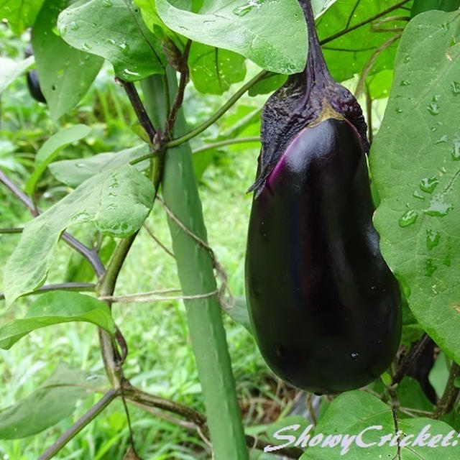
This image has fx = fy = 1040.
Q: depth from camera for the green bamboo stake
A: About 53.5 cm
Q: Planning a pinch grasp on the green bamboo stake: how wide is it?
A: About 1.7 cm
